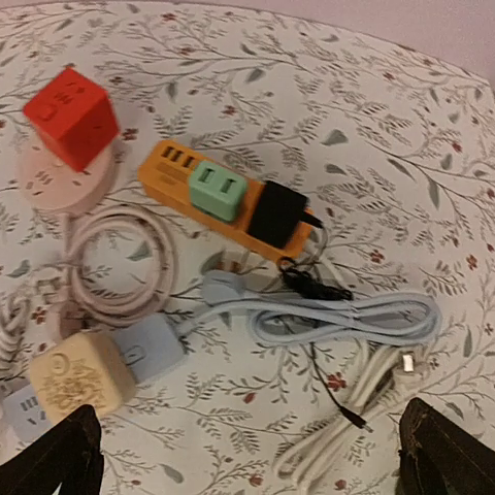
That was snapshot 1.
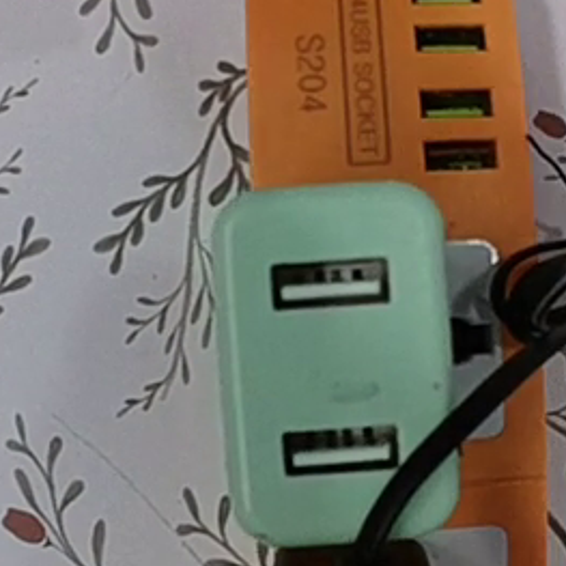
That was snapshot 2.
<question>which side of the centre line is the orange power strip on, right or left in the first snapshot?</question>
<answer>left</answer>
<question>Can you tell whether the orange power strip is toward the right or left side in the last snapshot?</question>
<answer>right</answer>
